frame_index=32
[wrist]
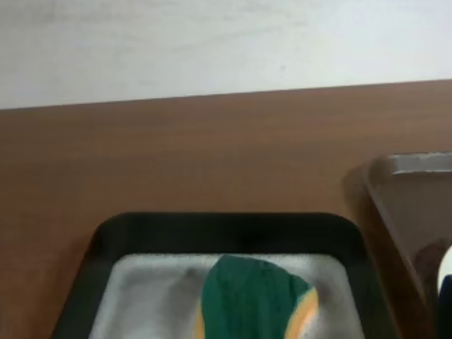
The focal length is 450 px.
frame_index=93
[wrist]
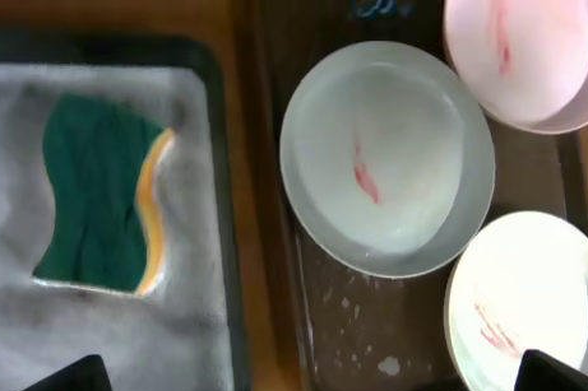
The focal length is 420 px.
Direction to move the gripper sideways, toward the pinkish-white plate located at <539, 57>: right.
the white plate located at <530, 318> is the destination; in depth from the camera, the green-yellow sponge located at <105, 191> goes farther
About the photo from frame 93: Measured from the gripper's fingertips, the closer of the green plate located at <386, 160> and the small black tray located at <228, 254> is the small black tray.
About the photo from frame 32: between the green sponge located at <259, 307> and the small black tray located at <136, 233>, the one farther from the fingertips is the small black tray.
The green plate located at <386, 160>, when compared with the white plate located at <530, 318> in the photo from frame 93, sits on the left.
